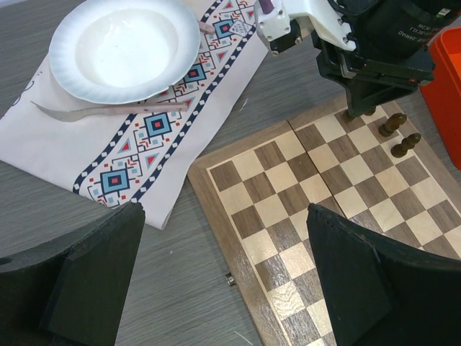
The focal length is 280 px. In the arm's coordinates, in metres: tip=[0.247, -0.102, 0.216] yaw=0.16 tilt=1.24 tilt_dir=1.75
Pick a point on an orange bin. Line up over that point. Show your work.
Orange bin: pixel (442, 94)
Spot straight below the gripper: (232, 247)
Offset right in the image: about 0.274 m
Offset up in the image: about 0.191 m
Image right, in the arm's axes = (cos(yaw), sin(yaw)) = (cos(0.16), sin(0.16)) = (0.987, 0.159)
Image up, in the arm's axes = (-sin(yaw), cos(yaw)) = (-0.159, 0.987)
Move = offset right * image right + offset up * image up = 0.274 * (0.987, 0.159) + 0.191 * (-0.159, 0.987) = (0.240, 0.232) m
Target = tip + move = (0.247, -0.102) + (0.240, 0.232) = (0.487, 0.130) m
Length of the move = sqrt(0.240^2 + 0.232^2) = 0.334 m
Lined up before the move (within 0.02 m)? 0.334 >= 0.02, so no
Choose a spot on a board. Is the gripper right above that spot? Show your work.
Board: pixel (256, 185)
Spot straight below the gripper: (232, 247)
Offset right in the image: about 0.030 m
Offset up in the image: about 0.071 m
Image right, in the arm's axes = (cos(yaw), sin(yaw)) = (cos(0.16), sin(0.16)) = (0.987, 0.159)
Image up, in the arm's axes = (-sin(yaw), cos(yaw)) = (-0.159, 0.987)
Move = offset right * image right + offset up * image up = 0.030 * (0.987, 0.159) + 0.071 * (-0.159, 0.987) = (0.018, 0.075) m
Target = tip + move = (0.247, -0.102) + (0.018, 0.075) = (0.265, -0.027) m
Length of the move = sqrt(0.018^2 + 0.075^2) = 0.077 m
Lined up (within 0.02 m)? 0.077 >= 0.02, so no
